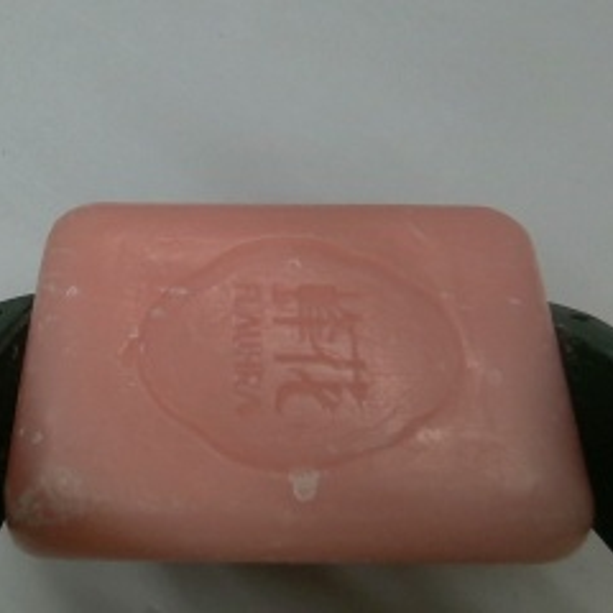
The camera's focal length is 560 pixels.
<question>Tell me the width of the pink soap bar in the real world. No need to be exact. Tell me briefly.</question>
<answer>Somewhere near 48 millimetres.</answer>
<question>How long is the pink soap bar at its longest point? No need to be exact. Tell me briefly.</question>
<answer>I'd put the pink soap bar at 73 millimetres.</answer>
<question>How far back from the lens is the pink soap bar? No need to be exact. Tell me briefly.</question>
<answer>I'd say 71 millimetres.</answer>
